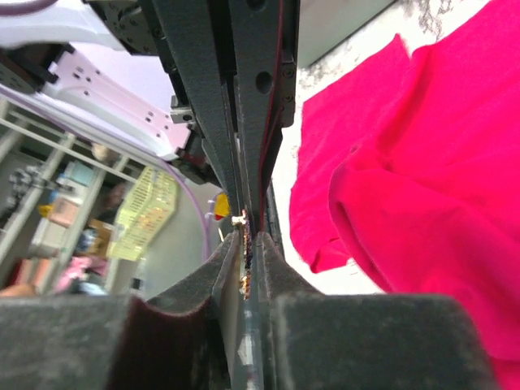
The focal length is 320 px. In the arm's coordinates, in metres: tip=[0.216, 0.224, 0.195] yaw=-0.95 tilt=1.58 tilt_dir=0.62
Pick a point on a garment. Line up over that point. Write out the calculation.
Garment: pixel (419, 191)
Going straight down, the gripper lands at: (436, 322)
Error right in the image ≈ 0.048 m, after correcting for the viewing angle (in raw pixels, the point is left of the landing spot)
Error up in the image ≈ 0.055 m
Image right, in the arm's axes = (cos(yaw), sin(yaw)) = (cos(-0.95), sin(-0.95)) = (0.582, -0.813)
Image up, in the arm's axes = (-sin(yaw), cos(yaw)) = (0.813, 0.582)
Move = error right · image right + error up · image up = 0.048 · (0.582, -0.813) + 0.055 · (0.813, 0.582) = (0.073, -0.007) m
New position = tip + move = (0.216, 0.224) + (0.073, -0.007) = (0.289, 0.217) m
Distance to move = √(0.073² + (-0.007)²) = 0.073 m
Already lined up (within 0.02 m)? 0.073 ≥ 0.02, so no
